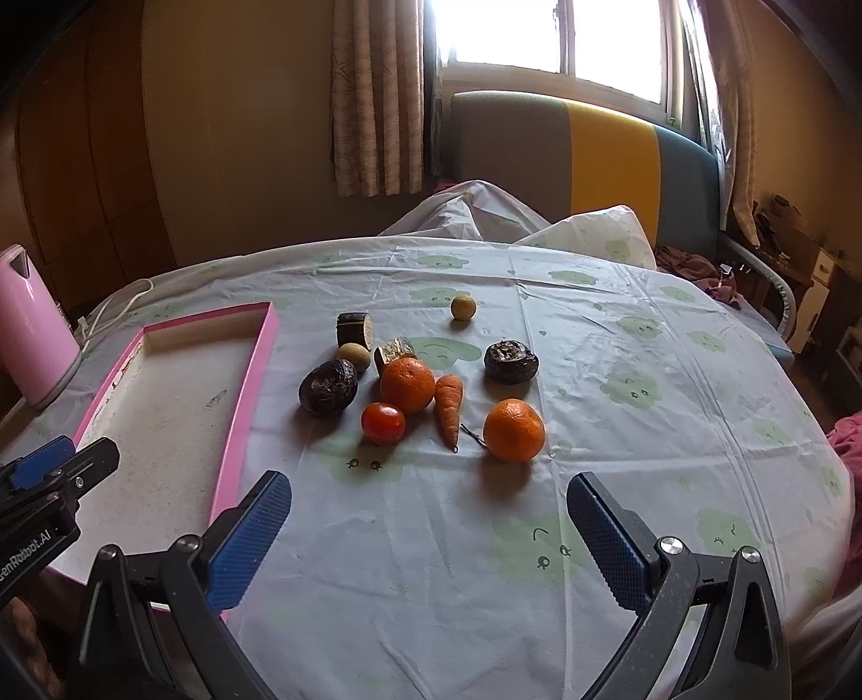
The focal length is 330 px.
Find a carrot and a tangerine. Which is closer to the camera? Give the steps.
Carrot: at (447, 390), depth ≈ 23.4 cm
Tangerine: at (513, 431), depth ≈ 19.1 cm
Comparison: 19.1 < 23.4
Answer: tangerine
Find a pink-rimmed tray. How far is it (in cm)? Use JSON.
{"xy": [178, 399], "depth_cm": 24.2}
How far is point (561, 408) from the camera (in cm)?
24.1
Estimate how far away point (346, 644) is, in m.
0.12
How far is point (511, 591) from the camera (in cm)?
14.2
